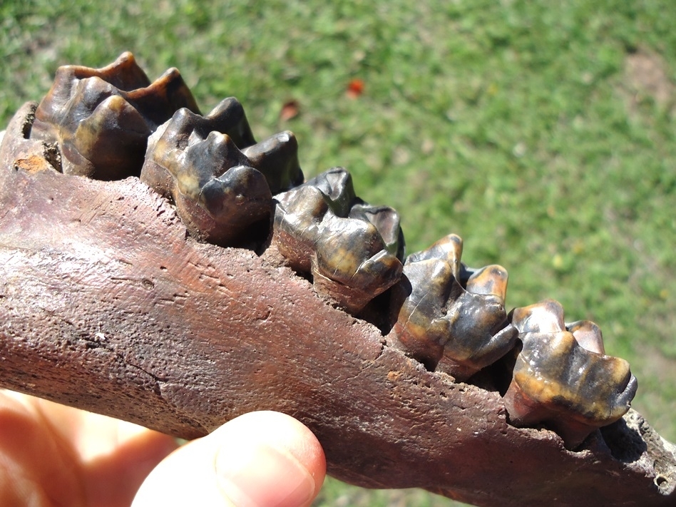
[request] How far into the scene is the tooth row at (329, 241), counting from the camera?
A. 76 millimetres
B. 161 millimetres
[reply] B. 161 millimetres
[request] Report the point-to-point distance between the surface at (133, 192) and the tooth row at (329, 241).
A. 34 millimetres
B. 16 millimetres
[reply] A. 34 millimetres
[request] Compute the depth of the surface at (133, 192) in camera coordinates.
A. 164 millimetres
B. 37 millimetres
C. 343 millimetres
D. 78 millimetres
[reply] A. 164 millimetres
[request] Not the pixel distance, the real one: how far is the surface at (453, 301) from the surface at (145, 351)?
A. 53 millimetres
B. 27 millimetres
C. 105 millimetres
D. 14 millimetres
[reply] A. 53 millimetres
